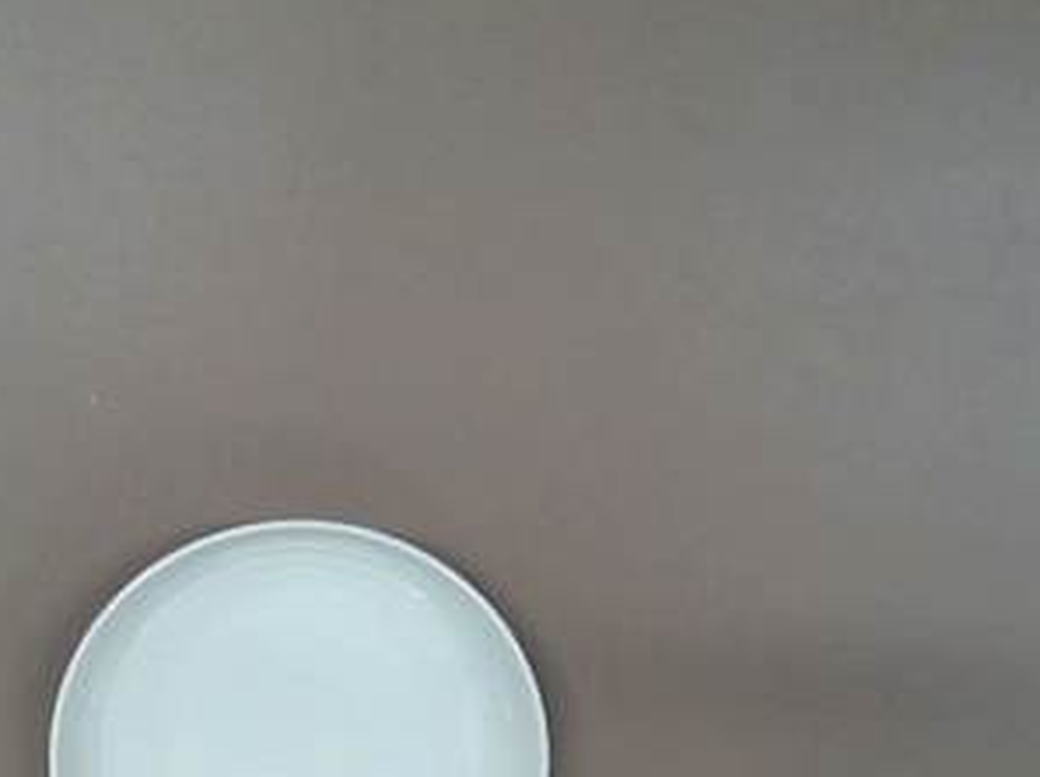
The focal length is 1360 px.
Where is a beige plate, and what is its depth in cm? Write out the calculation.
Position in the image: (295, 757)
Edges: (50, 759), (551, 759)
Span in the image = 551 - 50 = 501 px
Physical span: about 20.1 cm
Distance from the camera = focal length * physical span / span in the image = 1360 * 20.1 / 501 = 54.6 cm
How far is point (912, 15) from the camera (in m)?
0.520
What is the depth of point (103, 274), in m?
0.533
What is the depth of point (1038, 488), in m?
0.552
